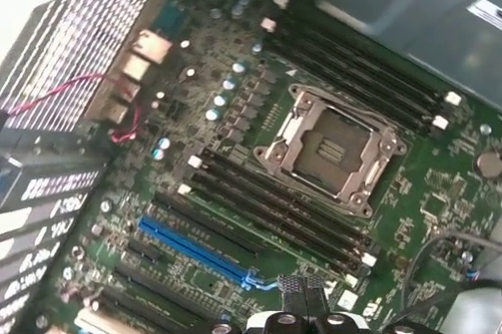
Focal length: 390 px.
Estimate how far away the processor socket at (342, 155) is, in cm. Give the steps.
Physical span ≈ 8.4 cm
Opposite edges: (283, 124), (380, 176)
Span in pixels = √((380 − 283)² + (176 − 124)²) = 110 px
Distance = focal length × physical span / span in pixels = 390 × 8.4 / 110 = 29.8 cm
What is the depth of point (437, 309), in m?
0.305
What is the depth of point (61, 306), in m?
0.300
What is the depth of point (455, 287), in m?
0.296
